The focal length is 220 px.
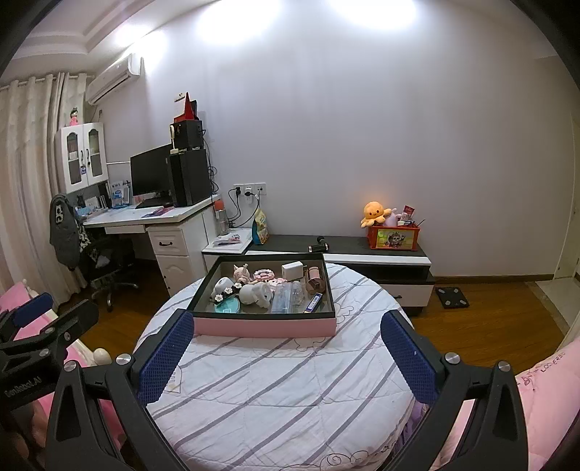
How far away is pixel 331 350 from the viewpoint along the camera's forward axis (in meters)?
0.353

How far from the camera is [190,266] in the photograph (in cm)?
131.8

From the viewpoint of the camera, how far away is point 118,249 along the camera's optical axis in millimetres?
1561

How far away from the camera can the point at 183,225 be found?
4.042 feet

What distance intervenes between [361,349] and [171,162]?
1.445 m

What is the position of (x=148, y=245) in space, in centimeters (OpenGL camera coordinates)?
(-145.5, 3.6, -204.9)

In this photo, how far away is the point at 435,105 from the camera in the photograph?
1.042 meters

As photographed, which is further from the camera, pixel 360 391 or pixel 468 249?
pixel 468 249

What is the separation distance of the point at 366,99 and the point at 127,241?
2253 millimetres

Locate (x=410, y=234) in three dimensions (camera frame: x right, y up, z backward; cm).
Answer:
(79.5, 9.1, -126.2)

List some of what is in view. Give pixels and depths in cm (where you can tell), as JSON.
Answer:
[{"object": "low black-and-white cabinet", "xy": [376, 253], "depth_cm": 130.8}, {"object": "orange toy bin", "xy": [393, 237], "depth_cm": 129.8}, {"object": "clear case", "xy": [286, 296]}]

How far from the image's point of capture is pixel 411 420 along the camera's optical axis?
0.678 ft

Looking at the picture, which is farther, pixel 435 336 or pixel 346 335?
pixel 435 336

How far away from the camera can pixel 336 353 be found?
34.6 cm

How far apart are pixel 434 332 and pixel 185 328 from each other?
1511 mm

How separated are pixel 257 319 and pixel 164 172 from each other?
5.166 ft

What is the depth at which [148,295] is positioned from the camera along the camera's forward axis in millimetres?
1670

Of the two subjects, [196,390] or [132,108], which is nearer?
[196,390]
